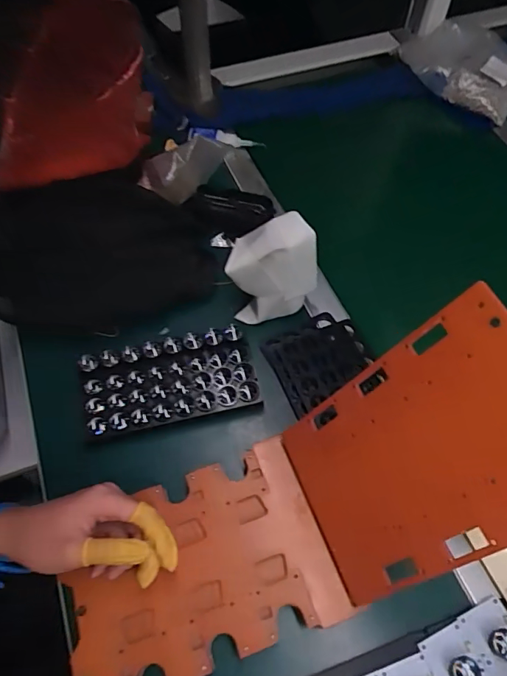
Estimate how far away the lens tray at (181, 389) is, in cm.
52.5
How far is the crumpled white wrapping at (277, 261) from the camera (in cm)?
55.2
